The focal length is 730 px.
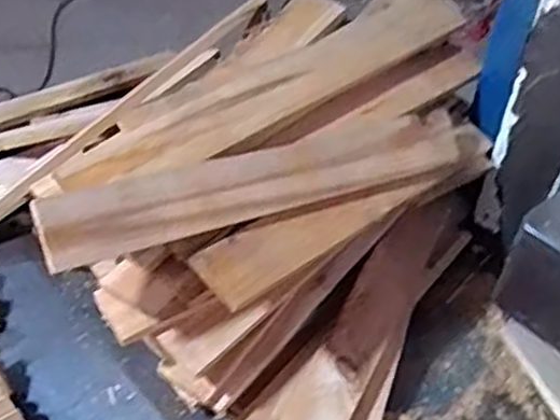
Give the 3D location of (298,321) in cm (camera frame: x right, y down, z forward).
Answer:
(2.2, 13.0, 84.5)

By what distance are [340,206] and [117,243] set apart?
244mm

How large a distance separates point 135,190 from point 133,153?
0.049 meters

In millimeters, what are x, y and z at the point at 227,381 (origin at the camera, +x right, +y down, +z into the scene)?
(-57, 188, 789)

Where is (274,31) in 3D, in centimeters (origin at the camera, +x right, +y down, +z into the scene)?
(-0.8, -22.3, 92.9)

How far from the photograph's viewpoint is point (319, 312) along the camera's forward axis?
86.9 centimetres

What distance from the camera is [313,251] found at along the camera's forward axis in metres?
0.747

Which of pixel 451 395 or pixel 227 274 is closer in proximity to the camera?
pixel 227 274

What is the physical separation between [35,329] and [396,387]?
1.517 feet

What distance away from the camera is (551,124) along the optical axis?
859mm

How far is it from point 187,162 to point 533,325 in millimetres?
390

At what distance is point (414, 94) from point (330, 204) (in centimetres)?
20.1

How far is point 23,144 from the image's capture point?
1155 mm

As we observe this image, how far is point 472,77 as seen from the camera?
913 millimetres

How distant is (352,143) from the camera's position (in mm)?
820

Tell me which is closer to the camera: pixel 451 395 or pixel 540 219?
pixel 540 219

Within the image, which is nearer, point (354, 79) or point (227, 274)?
point (227, 274)

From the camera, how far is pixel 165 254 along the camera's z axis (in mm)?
751

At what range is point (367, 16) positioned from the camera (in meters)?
0.929

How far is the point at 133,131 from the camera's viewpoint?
0.745 metres

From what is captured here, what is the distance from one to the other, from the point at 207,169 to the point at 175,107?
0.076 metres
